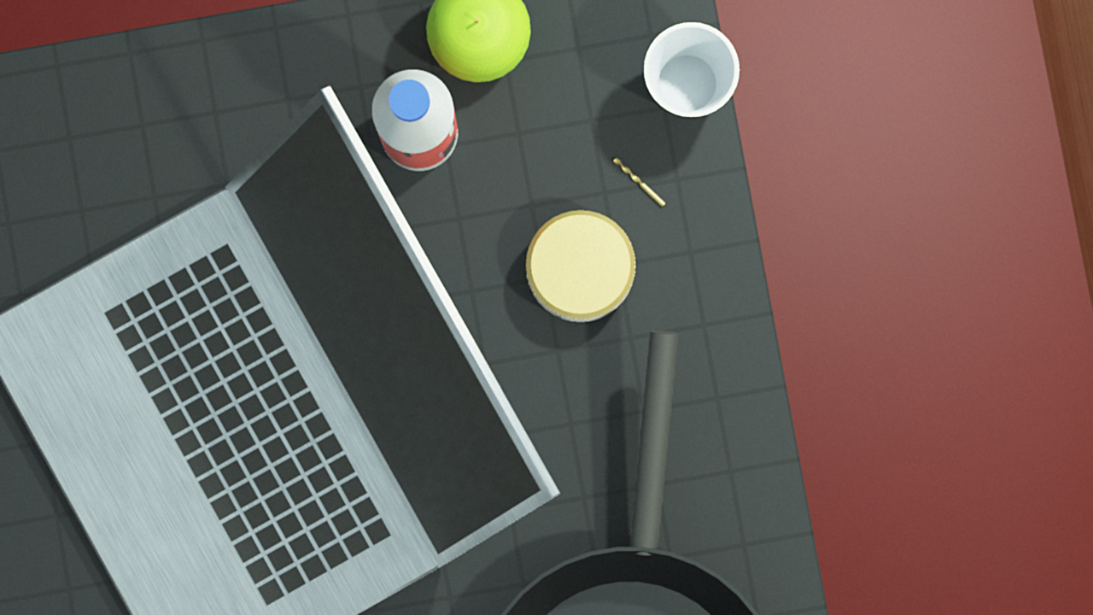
What's the camera-distance offset of point (x=878, y=289) beyond the can at (x=580, y=266)? No need to be exact.
0.6 meters.
Distance from the can at (x=580, y=266) to the cup at (x=692, y=69)? No need to be exact.
The distance is about 0.2 meters.
How distant is point (x=402, y=32) from the laptop at (x=271, y=395)? No need to be exact.
Roughly 0.3 meters in a straight line.
Which is closer to where the photo was taken from, the bottle at (x=415, y=120) or point (x=1088, y=355)?
The bottle at (x=415, y=120) is the nearer one.
the depth at the laptop at (x=271, y=395)? No need to be exact.
Estimated at 2.6 meters.
Tell me how far into the scene point (x=730, y=505) sits, measured from the camera. No need to be exact.
Roughly 2.6 meters from the viewpoint.
Between the bottle at (x=415, y=120) and point (x=1088, y=355), what's the distance? No need to be exact.
Straight line: 1.0 meters.
